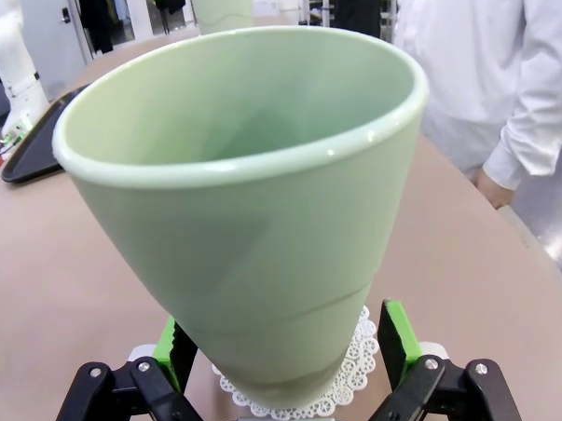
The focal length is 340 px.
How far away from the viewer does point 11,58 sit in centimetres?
61.3

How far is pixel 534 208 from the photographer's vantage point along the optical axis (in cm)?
145.4

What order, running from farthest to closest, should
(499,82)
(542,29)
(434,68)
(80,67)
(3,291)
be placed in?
(80,67) → (434,68) → (499,82) → (542,29) → (3,291)

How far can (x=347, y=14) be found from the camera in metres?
2.027

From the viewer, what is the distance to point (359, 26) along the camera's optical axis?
206.5 centimetres

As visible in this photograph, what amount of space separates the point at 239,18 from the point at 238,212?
44.0cm

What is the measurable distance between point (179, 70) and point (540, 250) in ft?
5.688

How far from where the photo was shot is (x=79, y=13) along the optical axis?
2915 mm

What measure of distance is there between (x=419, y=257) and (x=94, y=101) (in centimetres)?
21.1

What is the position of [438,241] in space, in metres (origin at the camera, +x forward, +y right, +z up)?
(0.224, 0.113, -0.022)

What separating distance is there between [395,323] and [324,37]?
99 millimetres

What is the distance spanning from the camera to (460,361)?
0.158m

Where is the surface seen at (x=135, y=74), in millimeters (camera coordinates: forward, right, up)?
(82, -40, 38)

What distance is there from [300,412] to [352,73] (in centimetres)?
15.4

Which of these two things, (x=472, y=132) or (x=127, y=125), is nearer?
(x=127, y=125)

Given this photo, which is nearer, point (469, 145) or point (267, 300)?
point (267, 300)

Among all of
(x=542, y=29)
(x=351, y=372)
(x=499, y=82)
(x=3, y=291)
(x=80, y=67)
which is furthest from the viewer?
(x=80, y=67)

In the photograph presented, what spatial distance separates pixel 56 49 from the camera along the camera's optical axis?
310.4cm

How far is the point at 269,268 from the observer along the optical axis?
0.058 metres

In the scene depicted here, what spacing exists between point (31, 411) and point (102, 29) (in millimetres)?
4077

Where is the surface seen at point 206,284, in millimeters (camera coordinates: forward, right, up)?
(61, -14, -14)

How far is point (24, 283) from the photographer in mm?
233

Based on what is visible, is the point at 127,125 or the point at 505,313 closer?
the point at 127,125
